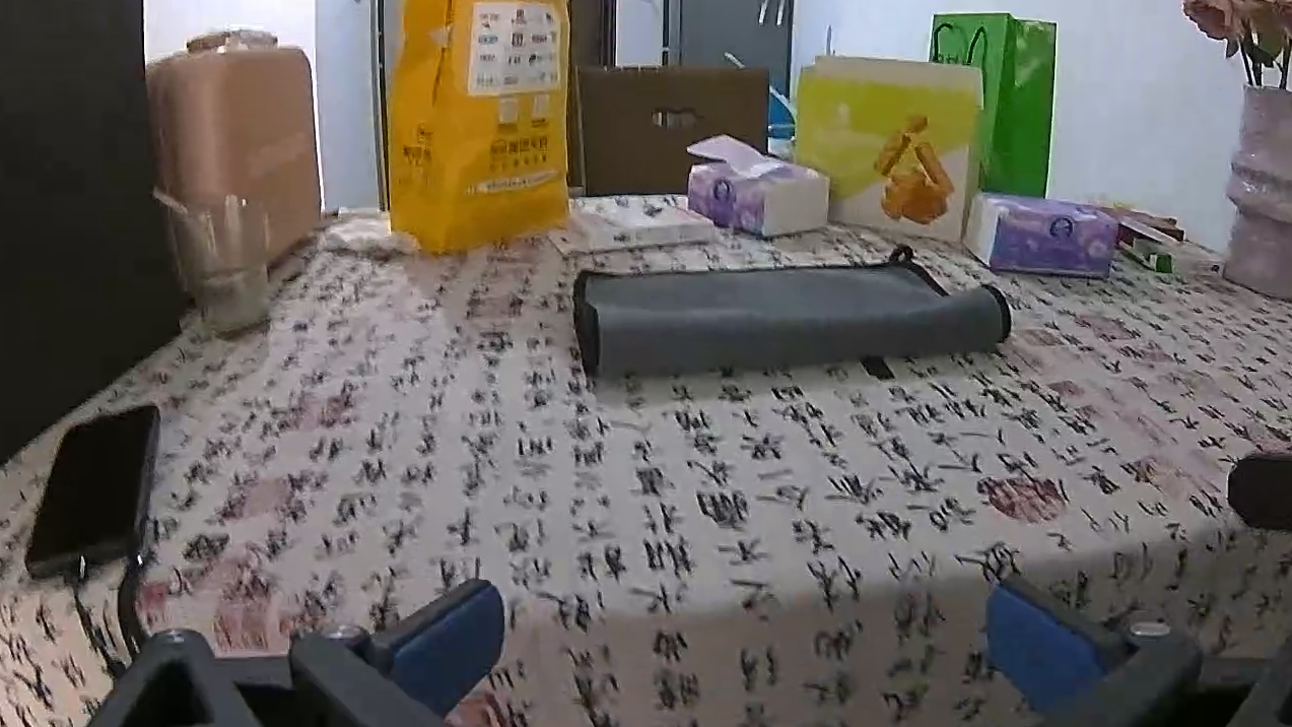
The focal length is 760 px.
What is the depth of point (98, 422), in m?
0.343
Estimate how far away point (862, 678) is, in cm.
30.0
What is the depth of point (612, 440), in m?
0.387
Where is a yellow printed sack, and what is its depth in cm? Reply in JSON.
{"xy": [481, 104], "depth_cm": 66.1}
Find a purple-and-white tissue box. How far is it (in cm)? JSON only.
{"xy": [756, 194], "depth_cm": 76.0}
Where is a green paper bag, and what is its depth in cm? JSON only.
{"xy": [1006, 97], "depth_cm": 79.7}
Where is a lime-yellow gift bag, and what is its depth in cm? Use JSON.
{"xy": [893, 144], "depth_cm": 79.5}
